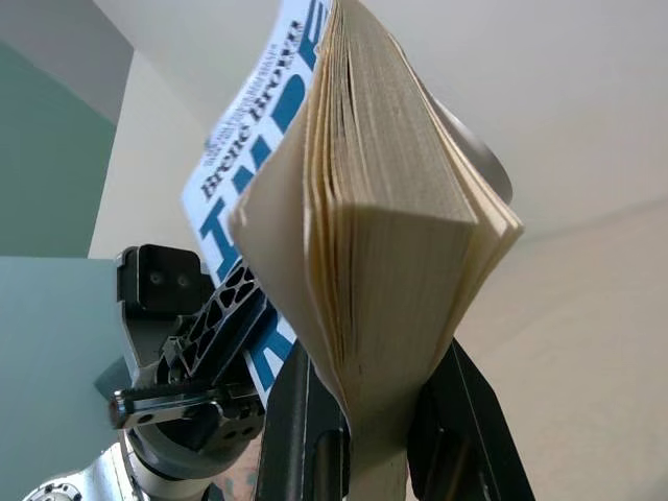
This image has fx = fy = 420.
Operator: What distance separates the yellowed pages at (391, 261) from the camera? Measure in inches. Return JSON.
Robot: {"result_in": 2}
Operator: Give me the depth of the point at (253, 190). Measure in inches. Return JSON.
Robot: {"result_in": 3}
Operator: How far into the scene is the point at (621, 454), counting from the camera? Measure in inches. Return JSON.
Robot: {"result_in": 22}
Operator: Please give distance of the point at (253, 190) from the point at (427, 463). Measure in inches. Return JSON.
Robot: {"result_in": 2}
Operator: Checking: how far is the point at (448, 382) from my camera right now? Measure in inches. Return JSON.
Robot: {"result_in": 3}
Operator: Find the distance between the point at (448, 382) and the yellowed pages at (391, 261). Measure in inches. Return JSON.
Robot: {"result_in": 1}
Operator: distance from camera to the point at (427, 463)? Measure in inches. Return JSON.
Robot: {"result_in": 3}
